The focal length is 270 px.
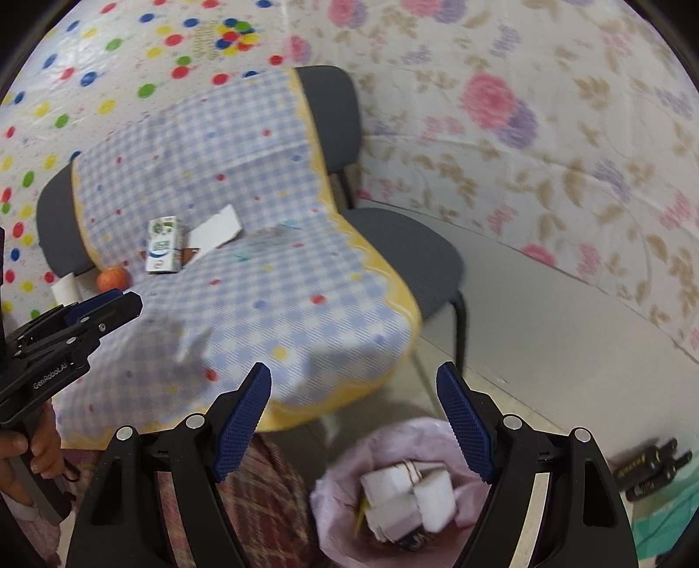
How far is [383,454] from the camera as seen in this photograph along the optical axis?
0.375 meters

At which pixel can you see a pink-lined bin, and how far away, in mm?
(406, 490), 362 mm

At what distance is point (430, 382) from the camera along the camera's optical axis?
28.50 inches

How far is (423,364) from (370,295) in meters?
0.554

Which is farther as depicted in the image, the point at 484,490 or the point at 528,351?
the point at 528,351

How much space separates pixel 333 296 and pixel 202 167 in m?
0.407

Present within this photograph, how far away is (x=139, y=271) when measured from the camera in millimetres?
472

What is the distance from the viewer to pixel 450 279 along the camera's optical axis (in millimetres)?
317

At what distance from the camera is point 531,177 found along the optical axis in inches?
13.89

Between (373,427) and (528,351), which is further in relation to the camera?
(373,427)

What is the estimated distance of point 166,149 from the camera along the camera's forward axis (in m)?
0.390

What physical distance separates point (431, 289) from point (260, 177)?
412mm

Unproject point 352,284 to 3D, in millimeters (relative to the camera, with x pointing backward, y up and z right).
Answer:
(-318, 15, 0)

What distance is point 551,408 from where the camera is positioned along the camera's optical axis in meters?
0.517

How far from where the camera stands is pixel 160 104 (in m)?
0.392

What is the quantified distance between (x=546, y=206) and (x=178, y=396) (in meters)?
0.608

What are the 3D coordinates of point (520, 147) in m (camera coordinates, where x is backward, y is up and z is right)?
(-0.339, 0.256, 0.287)

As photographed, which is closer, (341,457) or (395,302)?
(395,302)
